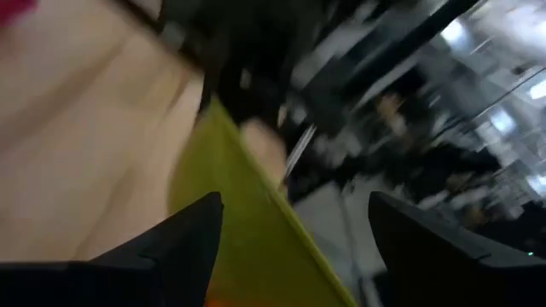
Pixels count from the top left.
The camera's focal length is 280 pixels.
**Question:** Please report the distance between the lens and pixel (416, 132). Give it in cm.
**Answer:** approx. 351cm

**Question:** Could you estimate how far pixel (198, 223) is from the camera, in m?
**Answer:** approx. 0.08m

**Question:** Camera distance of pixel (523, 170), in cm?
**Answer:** approx. 329cm

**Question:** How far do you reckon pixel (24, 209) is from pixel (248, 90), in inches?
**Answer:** approx. 10in

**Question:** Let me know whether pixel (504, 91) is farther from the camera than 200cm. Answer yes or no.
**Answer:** yes

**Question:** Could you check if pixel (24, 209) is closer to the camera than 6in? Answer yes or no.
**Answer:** no

